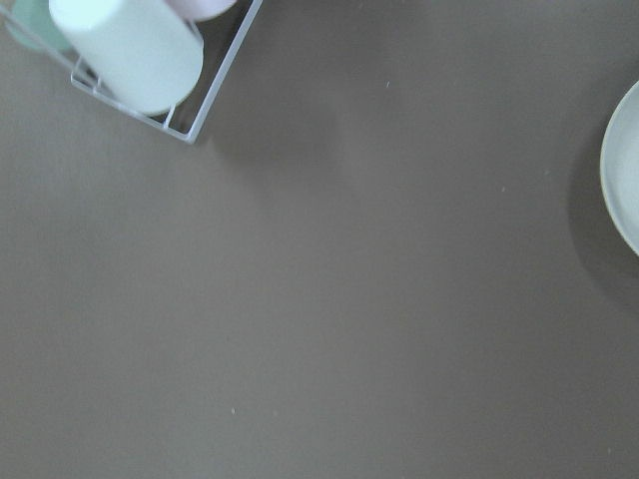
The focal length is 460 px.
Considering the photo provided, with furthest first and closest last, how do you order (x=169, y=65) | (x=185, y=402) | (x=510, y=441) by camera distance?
(x=185, y=402) > (x=510, y=441) > (x=169, y=65)

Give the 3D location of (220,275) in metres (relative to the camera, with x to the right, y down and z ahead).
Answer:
(-0.089, 0.030, 0.416)

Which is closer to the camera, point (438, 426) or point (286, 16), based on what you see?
point (438, 426)

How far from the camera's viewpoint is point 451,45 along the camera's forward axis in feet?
1.333

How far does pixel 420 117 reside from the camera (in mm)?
407

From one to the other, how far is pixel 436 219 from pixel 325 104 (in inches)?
5.56

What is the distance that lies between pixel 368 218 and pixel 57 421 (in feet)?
1.112

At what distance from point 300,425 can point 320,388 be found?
3.7 centimetres

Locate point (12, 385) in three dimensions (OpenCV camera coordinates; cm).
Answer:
(-28.5, 13.3, 42.8)

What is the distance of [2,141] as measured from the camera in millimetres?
439

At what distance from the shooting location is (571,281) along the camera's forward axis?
390 millimetres

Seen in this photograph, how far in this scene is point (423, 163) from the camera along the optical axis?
1.328 feet

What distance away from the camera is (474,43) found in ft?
1.328

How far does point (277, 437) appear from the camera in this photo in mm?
406

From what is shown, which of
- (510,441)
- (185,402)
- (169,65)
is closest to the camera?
(169,65)

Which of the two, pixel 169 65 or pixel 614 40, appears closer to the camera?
pixel 169 65

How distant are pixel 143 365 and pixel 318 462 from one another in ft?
0.581

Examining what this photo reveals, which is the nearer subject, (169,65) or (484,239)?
(169,65)

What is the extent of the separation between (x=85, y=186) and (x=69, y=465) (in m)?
0.256

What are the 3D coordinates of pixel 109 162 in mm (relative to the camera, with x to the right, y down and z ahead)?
(-195, -74, 429)

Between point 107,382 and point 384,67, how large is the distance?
0.377 m

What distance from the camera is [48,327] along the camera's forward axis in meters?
0.428

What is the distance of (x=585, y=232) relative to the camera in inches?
15.39
